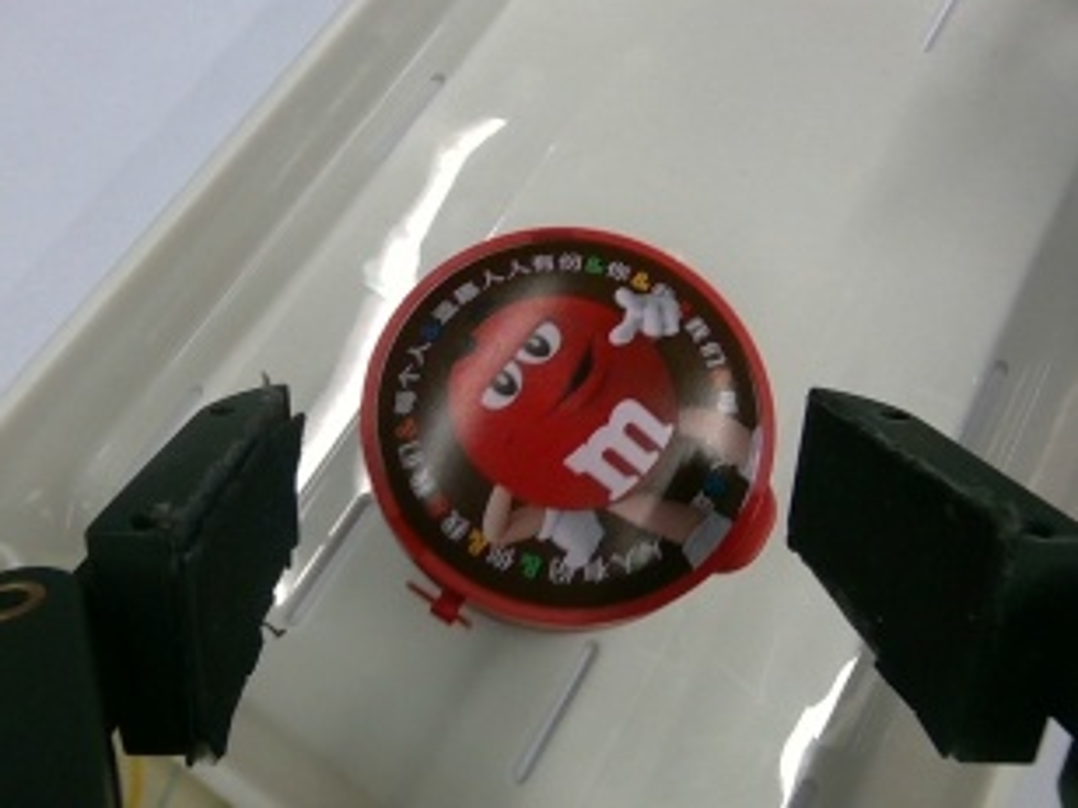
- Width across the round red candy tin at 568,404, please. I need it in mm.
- approx. 62 millimeters
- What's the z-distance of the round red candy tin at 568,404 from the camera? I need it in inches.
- approx. 4.5 inches
